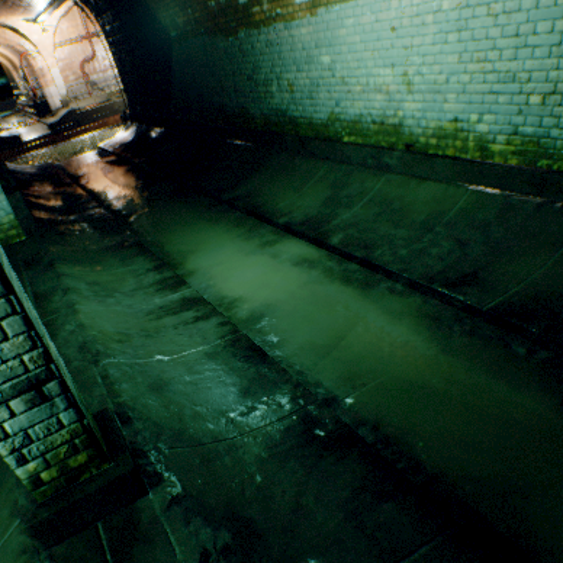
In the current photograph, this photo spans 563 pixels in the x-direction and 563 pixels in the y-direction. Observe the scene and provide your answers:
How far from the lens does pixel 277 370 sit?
149 inches

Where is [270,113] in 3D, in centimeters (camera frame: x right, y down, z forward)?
(-24, -287, 866)

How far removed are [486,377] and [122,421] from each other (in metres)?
2.65

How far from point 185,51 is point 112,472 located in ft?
33.7

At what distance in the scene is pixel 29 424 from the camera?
205cm

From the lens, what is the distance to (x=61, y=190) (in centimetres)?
1101

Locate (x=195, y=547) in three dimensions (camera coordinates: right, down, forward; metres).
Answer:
(-0.42, 1.32, 2.10)

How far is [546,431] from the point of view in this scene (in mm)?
3005

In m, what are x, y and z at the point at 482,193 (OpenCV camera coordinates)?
(2.06, -0.86, 5.25)

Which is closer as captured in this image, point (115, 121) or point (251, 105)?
point (251, 105)

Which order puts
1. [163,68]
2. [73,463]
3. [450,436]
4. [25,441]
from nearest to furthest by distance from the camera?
[25,441] → [73,463] → [450,436] → [163,68]

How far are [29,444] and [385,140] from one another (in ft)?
18.8

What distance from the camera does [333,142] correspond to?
731cm

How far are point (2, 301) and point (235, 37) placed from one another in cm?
801

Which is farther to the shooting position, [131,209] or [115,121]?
[115,121]

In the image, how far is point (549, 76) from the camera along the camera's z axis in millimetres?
4548

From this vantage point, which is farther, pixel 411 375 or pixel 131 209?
pixel 131 209

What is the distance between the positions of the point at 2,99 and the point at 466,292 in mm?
9846

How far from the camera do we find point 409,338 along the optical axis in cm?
406

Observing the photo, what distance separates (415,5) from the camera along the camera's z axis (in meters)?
5.41

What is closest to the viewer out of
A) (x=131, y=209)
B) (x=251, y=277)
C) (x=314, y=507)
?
(x=314, y=507)

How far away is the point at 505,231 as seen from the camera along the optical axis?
15.8ft

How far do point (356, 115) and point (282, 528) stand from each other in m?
5.75
